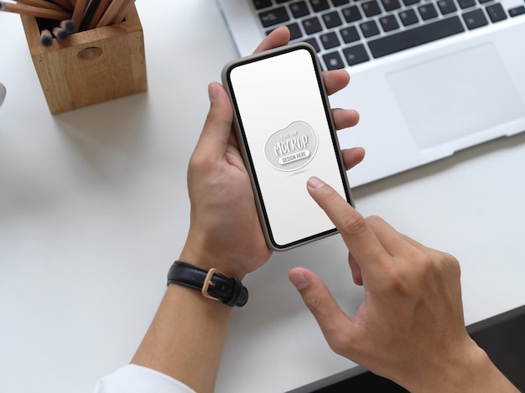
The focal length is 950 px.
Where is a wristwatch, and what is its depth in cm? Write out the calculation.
Location: (209, 283)
Opposite edges: (169, 268), (247, 297)
Span in the image = √((247 - 169)² + (297 - 268)²) = 83 px
Actual span ≈ 6.4 cm
Distance from the camera = focal length × actual span / span in the image = 950 × 6.4 / 83 = 73.3 cm
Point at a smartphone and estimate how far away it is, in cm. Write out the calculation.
Location: (286, 140)
Opposite edges: (272, 49), (303, 242)
Span in the image = √((303 - 272)² + (242 - 49)²) = 195 px
Actual span ≈ 15.2 cm
Distance from the camera = focal length × actual span / span in the image = 950 × 15.2 / 195 = 74.1 cm
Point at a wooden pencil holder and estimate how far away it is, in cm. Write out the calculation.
Location: (90, 64)
Opposite edges: (36, 70), (143, 57)
Span in the image = √((143 - 36)² + (70 - 57)²) = 108 px
Actual span ≈ 8.4 cm
Distance from the camera = focal length × actual span / span in the image = 950 × 8.4 / 108 = 73.9 cm
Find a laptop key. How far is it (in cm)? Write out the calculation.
Location: (415, 36)
Opposite edges: (370, 49), (461, 23)
Span in the image = √((461 - 370)² + (49 - 23)²) = 95 px
Actual span ≈ 8.4 cm
Distance from the camera = focal length × actual span / span in the image = 950 × 8.4 / 95 = 84.0 cm
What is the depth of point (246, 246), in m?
0.743
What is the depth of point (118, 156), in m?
0.788
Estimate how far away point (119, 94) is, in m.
0.798
